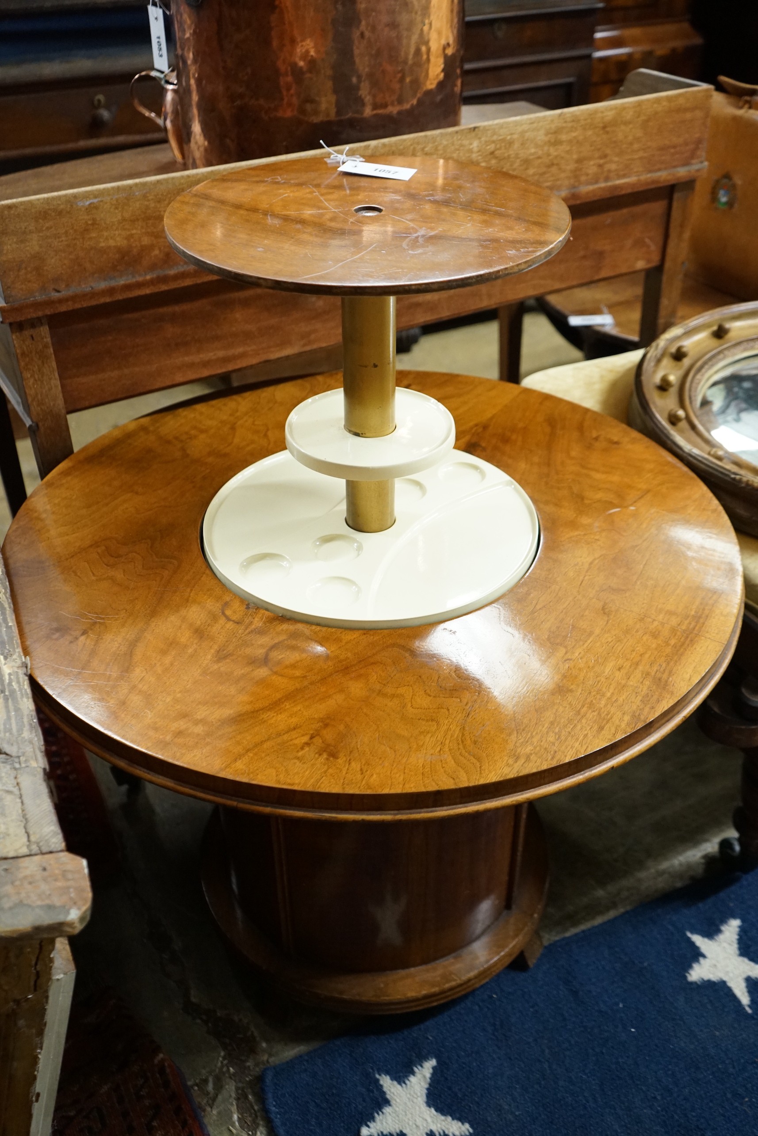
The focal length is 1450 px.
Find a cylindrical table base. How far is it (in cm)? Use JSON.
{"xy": [376, 901], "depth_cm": 164.0}
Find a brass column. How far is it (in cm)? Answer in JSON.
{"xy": [369, 398], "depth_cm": 150.8}
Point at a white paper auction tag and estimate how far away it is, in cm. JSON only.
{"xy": [376, 169], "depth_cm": 159.6}
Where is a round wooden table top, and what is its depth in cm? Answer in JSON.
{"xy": [374, 242], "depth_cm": 139.3}
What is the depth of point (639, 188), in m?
2.059
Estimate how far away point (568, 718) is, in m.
1.361
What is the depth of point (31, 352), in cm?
171.3
